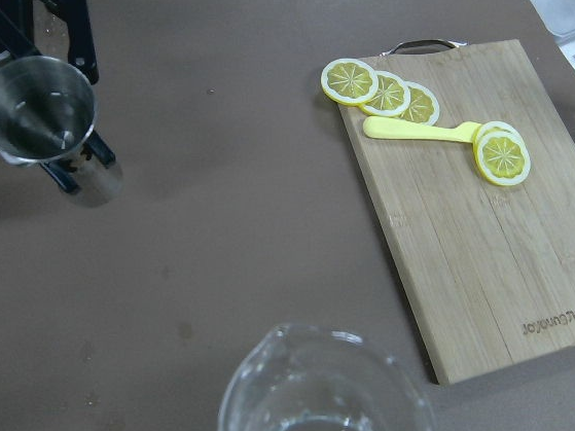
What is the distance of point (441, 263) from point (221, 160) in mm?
223

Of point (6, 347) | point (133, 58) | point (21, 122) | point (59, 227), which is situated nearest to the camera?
point (21, 122)

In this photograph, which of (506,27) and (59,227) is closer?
(59,227)

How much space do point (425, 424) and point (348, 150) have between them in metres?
0.26

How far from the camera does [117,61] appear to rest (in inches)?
18.59

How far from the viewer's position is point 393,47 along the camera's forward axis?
1.770 feet

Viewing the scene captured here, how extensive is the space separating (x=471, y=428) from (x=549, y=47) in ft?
1.50

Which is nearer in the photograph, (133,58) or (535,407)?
(535,407)

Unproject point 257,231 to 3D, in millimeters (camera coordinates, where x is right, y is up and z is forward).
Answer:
(-27, -15, 430)

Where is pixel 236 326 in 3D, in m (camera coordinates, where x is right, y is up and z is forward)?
(-0.043, -0.092, 0.395)

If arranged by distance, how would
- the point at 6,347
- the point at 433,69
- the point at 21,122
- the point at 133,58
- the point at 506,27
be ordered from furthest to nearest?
the point at 506,27, the point at 433,69, the point at 133,58, the point at 6,347, the point at 21,122

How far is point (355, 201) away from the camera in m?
0.46

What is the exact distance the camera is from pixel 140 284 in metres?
0.39

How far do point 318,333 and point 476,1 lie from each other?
0.47 meters

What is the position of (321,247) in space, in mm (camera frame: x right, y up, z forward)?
(31, -29, 435)

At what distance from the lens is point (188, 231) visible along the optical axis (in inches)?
16.49

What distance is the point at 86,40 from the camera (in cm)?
24.9

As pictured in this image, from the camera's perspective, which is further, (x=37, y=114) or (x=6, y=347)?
(x=6, y=347)

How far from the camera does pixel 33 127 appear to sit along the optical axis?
216 millimetres

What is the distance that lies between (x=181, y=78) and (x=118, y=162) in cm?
11.1

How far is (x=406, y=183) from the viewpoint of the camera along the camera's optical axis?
0.46m

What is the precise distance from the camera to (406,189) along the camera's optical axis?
45.4 centimetres

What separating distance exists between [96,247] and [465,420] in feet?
1.12
